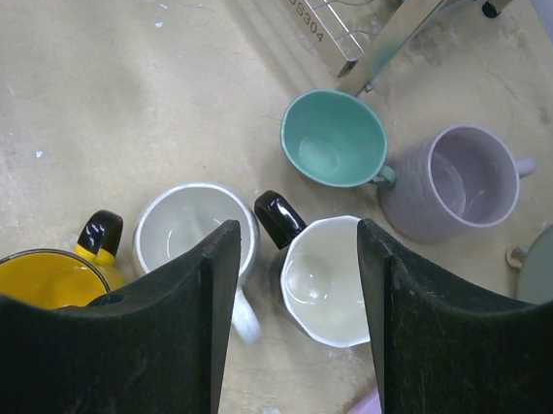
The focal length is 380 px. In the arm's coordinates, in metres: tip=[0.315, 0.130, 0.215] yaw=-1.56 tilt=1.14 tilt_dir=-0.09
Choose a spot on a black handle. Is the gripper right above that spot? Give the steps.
Black handle: at (278, 217)
Spot straight below the gripper: (261, 250)
Gap right in the picture: about 0.010 m
Gap up in the picture: about 0.021 m
Picture right, in the arm's axes = (cos(yaw), sin(yaw)) = (cos(-1.56), sin(-1.56)) = (0.011, -1.000)
Picture up, in the arm's axes = (-sin(yaw), cos(yaw)) = (1.000, 0.011)
Move = gap right * picture right + gap up * picture up = 0.010 * (0.011, -1.000) + 0.021 * (1.000, 0.011) = (0.021, -0.010) m
New position = tip + move = (0.315, 0.130) + (0.021, -0.010) = (0.336, 0.120) m
Distance to move = sqrt(0.021^2 + (-0.010)^2) = 0.023 m
Lined up (within 0.02 m)? 0.023 >= 0.02, so no
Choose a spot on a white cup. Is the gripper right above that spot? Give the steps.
White cup: at (179, 219)
Spot straight below the gripper: (261, 250)
Gap right in the picture: about -0.061 m
Gap up in the picture: about 0.028 m
Picture right, in the arm's axes = (cos(yaw), sin(yaw)) = (cos(-1.56), sin(-1.56)) = (0.011, -1.000)
Picture up, in the arm's axes = (-sin(yaw), cos(yaw)) = (1.000, 0.011)
Move = gap right * picture right + gap up * picture up = -0.061 * (0.011, -1.000) + 0.028 * (1.000, 0.011) = (0.027, 0.061) m
New position = tip + move = (0.315, 0.130) + (0.027, 0.061) = (0.342, 0.191) m
Distance to move = sqrt(0.027^2 + 0.061^2) = 0.067 m
Lined up (within 0.02 m)? 0.067 >= 0.02, so no
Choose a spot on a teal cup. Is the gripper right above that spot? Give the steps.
Teal cup: at (335, 138)
Spot straight below the gripper: (261, 250)
Gap right in the picture: about 0.078 m
Gap up in the picture: about 0.115 m
Picture right, in the arm's axes = (cos(yaw), sin(yaw)) = (cos(-1.56), sin(-1.56)) = (0.011, -1.000)
Picture up, in the arm's axes = (-sin(yaw), cos(yaw)) = (1.000, 0.011)
Move = gap right * picture right + gap up * picture up = 0.078 * (0.011, -1.000) + 0.115 * (1.000, 0.011) = (0.116, -0.077) m
New position = tip + move = (0.315, 0.130) + (0.116, -0.077) = (0.431, 0.053) m
Distance to move = sqrt(0.116^2 + (-0.077)^2) = 0.139 m
Lined up (within 0.02 m)? 0.139 >= 0.02, so no
